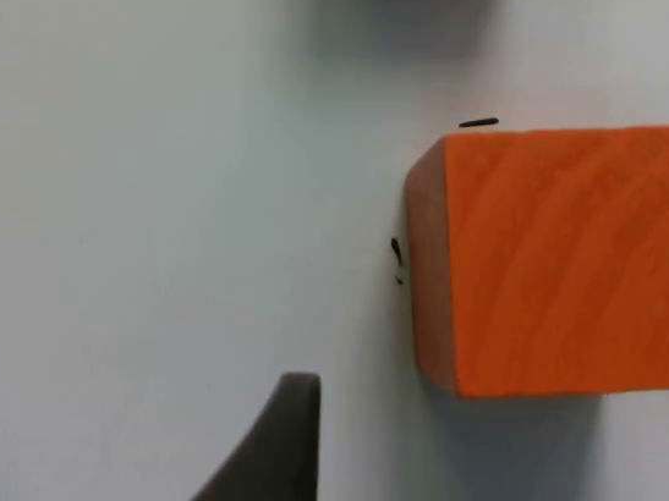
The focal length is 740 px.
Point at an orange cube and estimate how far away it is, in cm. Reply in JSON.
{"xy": [557, 249], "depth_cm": 13.4}
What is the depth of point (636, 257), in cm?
13.5
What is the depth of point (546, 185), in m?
0.14
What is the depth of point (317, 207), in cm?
18.6
